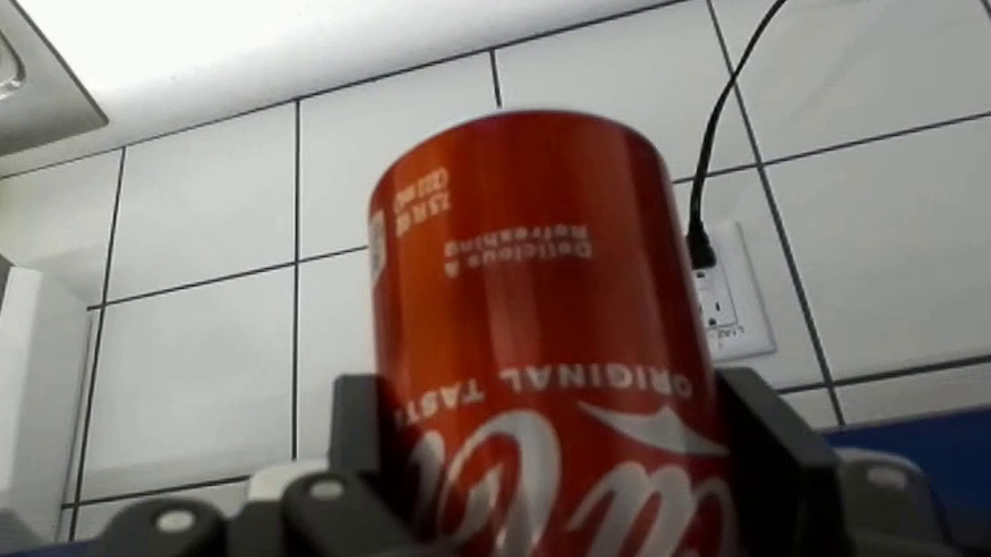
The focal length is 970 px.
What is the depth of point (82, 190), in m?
1.00
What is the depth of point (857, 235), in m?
0.70
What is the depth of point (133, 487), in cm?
78.9
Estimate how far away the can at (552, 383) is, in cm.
15.1
